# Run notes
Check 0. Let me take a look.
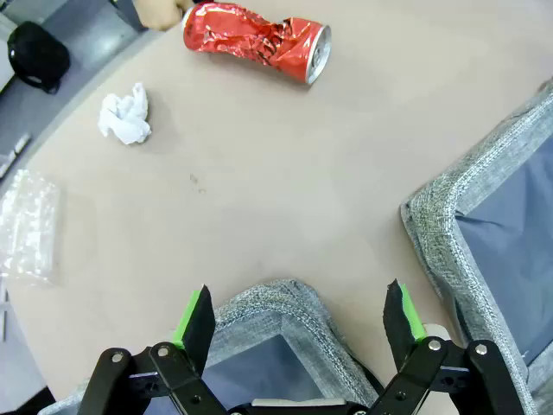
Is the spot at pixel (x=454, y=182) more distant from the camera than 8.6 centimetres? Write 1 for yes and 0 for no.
1
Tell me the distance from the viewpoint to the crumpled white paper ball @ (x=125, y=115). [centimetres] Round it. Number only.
26
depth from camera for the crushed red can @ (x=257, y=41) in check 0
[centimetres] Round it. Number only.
23
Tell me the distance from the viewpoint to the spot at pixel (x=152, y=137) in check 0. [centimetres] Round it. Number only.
28
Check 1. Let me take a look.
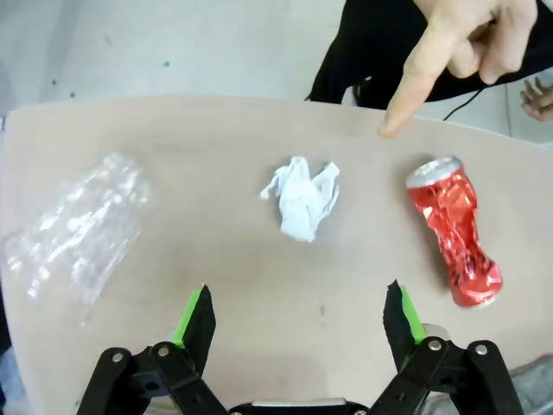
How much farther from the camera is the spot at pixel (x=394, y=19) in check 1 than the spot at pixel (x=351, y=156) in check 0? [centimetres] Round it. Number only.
15
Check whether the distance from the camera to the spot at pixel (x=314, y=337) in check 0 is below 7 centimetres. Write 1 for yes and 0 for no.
0
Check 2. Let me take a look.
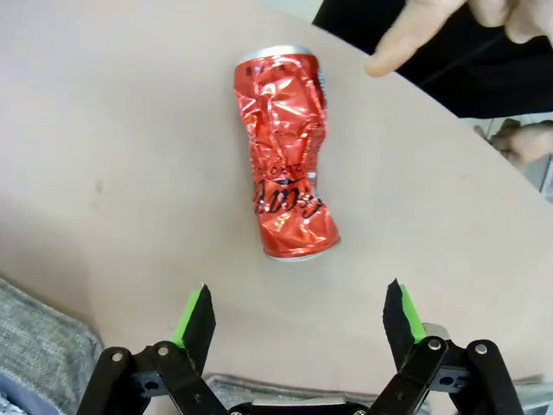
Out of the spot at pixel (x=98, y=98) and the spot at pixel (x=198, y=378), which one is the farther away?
spot at pixel (x=98, y=98)
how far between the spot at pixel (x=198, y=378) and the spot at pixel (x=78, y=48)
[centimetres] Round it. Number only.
23
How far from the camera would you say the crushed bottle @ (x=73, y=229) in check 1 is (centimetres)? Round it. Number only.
23
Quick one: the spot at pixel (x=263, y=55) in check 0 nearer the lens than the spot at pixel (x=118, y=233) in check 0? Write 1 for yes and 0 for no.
1
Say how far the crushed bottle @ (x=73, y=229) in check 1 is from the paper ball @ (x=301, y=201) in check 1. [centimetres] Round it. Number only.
20
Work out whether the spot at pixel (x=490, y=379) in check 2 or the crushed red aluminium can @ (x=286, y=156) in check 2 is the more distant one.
crushed red aluminium can @ (x=286, y=156) in check 2
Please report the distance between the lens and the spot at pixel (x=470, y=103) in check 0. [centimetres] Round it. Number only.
23
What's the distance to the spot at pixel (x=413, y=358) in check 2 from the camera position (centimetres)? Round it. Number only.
9
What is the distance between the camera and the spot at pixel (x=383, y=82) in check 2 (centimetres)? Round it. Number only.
23
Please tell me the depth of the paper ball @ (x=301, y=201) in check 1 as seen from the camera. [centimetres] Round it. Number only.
23
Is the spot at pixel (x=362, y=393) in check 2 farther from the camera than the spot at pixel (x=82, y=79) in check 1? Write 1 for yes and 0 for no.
0
